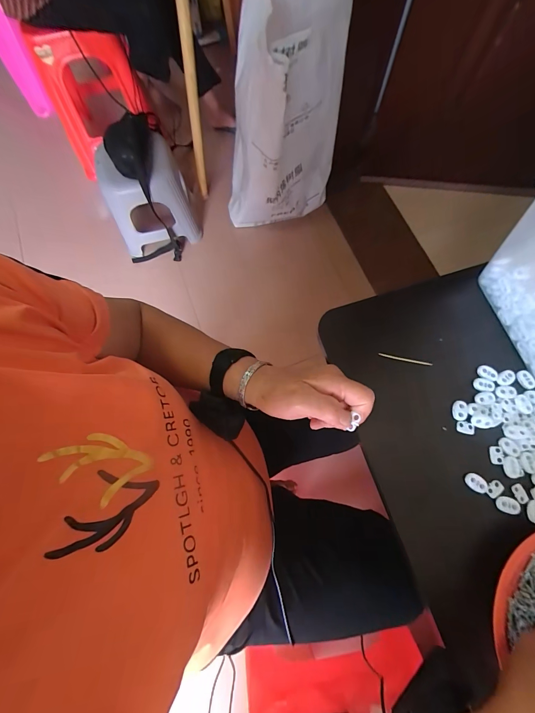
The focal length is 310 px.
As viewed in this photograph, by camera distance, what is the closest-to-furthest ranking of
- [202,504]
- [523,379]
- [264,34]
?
[202,504]
[523,379]
[264,34]

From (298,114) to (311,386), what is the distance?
1.00 m

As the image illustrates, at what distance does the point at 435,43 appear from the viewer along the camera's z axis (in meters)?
1.02

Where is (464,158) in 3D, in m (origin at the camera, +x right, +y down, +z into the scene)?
(0.831, -0.834, 1.295)

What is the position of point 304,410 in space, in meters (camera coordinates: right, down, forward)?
(0.034, 0.049, 0.274)

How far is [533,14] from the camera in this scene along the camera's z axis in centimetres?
88.4

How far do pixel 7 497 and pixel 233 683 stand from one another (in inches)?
25.53

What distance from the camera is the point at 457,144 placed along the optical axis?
1.27 metres

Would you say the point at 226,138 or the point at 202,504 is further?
the point at 226,138

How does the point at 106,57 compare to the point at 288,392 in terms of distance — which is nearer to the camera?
the point at 288,392

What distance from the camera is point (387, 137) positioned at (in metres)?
1.34

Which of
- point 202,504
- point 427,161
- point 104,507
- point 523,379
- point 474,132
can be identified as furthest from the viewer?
point 427,161

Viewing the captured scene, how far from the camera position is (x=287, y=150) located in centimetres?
102.3

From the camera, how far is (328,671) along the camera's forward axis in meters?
0.52

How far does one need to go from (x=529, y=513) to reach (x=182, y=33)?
57.13 inches

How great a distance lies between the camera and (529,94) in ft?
3.50

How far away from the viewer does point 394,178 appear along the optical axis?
1.43 meters

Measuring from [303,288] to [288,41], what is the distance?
0.72 m

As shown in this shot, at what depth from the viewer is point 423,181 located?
140.7 cm

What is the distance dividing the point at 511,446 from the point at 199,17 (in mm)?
2262

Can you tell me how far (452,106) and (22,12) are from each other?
1451 millimetres

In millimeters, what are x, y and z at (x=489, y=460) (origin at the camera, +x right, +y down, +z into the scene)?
(244, 114, 332)

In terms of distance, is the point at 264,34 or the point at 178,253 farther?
the point at 178,253
